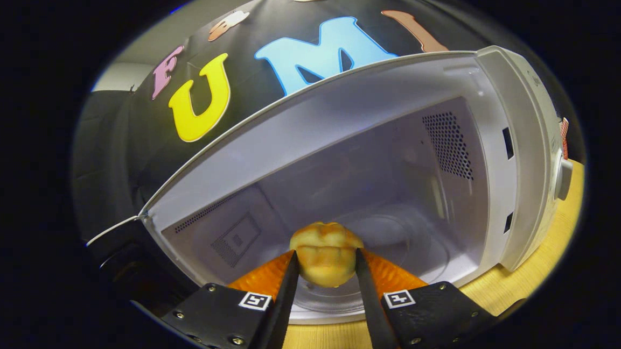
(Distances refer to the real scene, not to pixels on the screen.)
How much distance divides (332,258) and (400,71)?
5.82 inches

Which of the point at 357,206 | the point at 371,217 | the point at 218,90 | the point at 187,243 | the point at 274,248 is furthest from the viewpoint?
the point at 218,90

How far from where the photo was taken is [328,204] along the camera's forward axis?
1.167 feet

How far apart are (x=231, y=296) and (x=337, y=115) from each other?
0.369ft

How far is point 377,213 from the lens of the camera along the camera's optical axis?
309mm

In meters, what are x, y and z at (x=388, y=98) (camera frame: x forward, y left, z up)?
(0.069, -0.035, 0.041)

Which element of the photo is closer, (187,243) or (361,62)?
(187,243)

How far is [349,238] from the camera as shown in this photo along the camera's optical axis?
5.61 inches

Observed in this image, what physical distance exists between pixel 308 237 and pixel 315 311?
12.0cm

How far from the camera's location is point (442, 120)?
11.2 cm

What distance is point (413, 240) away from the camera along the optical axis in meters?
0.198

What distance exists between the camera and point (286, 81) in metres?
0.380

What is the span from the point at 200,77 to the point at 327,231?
2.168ft

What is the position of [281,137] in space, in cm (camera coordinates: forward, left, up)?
(8.2, 1.4, 2.0)

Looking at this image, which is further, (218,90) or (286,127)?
(218,90)

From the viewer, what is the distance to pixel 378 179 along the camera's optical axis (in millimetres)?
322

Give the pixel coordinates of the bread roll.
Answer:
[326,253]

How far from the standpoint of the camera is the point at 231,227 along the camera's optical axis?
20.9 cm
